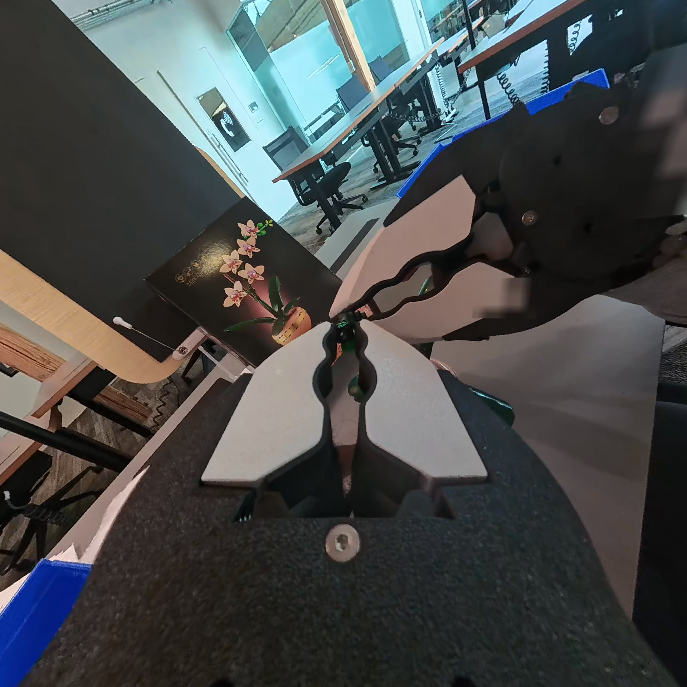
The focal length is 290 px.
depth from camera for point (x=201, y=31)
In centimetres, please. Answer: 416.3 centimetres
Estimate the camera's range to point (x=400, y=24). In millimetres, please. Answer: 4612 millimetres
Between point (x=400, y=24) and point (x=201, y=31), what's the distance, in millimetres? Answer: 3067 millimetres
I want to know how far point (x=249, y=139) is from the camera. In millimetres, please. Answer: 4785 millimetres
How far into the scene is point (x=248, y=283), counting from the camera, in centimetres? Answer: 40.3 centimetres
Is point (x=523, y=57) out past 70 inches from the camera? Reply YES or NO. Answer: YES
